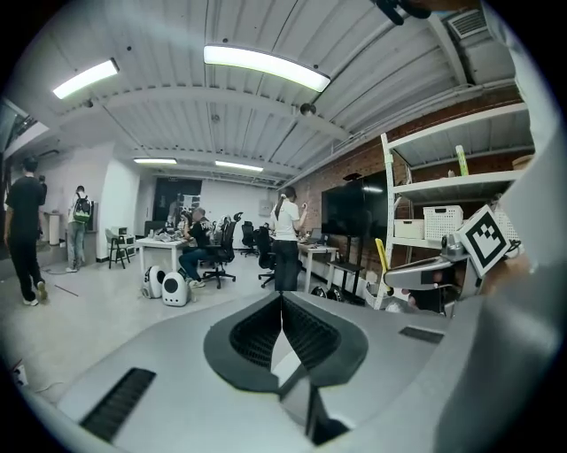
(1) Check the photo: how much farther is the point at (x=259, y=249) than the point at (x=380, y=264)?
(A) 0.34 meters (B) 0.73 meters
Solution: B
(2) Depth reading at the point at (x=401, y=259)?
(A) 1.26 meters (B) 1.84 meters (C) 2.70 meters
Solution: A
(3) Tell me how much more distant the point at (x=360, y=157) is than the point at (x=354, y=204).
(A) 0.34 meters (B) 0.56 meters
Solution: A
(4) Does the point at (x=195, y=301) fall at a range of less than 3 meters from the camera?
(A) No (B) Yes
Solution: B
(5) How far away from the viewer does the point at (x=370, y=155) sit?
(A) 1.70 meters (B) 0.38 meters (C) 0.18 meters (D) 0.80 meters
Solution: A
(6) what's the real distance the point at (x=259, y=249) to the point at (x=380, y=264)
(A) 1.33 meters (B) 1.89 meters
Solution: B
